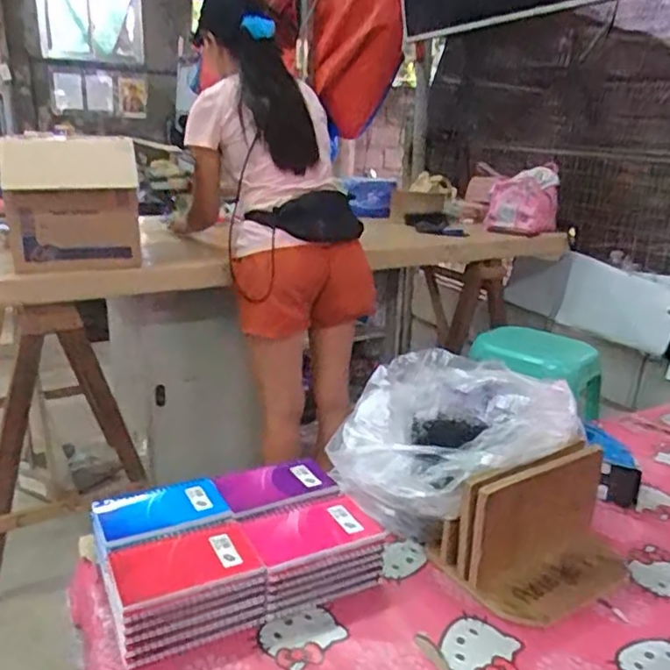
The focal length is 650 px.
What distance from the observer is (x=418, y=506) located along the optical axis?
0.704 meters

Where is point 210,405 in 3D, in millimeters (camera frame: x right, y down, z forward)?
(-415, 234, 2145)

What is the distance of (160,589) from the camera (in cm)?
58.8

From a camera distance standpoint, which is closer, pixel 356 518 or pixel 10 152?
pixel 356 518

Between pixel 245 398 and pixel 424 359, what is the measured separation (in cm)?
127.2

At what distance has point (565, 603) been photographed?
655 millimetres

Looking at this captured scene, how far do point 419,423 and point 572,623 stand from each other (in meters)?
0.301

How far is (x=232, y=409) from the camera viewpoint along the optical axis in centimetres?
211.5

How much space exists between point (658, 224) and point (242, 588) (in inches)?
88.25

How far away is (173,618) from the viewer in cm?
58.8

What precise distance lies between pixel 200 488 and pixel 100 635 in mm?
183

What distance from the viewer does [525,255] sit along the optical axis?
2193 millimetres

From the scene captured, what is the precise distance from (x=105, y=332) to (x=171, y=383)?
0.901 ft

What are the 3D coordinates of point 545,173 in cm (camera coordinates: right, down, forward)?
(72.1, -55.6, 221.8)

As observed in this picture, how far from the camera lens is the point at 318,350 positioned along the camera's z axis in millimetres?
1871

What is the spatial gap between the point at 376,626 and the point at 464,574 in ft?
0.376

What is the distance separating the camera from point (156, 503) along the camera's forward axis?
0.710 m

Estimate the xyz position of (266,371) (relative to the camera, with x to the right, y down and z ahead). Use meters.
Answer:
(-0.215, 0.113, 2.014)

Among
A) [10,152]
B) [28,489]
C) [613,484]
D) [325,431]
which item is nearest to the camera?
[613,484]

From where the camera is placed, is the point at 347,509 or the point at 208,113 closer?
the point at 347,509

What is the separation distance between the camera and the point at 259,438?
2.080 meters

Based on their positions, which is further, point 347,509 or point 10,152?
point 10,152

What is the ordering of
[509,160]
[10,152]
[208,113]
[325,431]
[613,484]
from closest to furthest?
[613,484]
[10,152]
[208,113]
[325,431]
[509,160]
